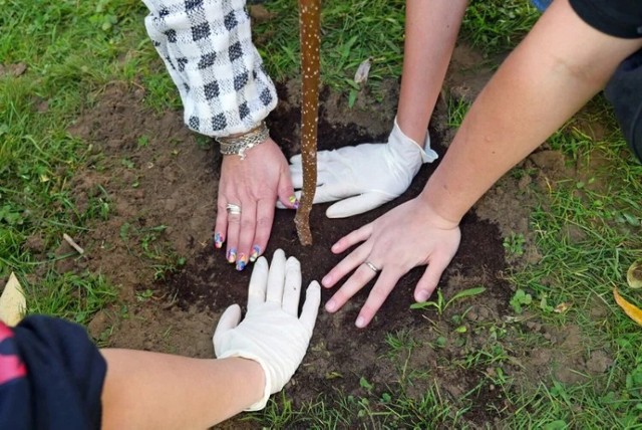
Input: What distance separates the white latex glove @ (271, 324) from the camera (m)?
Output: Roughly 1.26 m from the viewpoint.
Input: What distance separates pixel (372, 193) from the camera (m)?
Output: Roughly 1.36 m from the viewpoint.
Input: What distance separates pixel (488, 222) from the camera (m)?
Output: Roughly 1.33 m from the viewpoint.
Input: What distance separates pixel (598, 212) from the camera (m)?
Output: Roughly 1.34 m from the viewpoint.
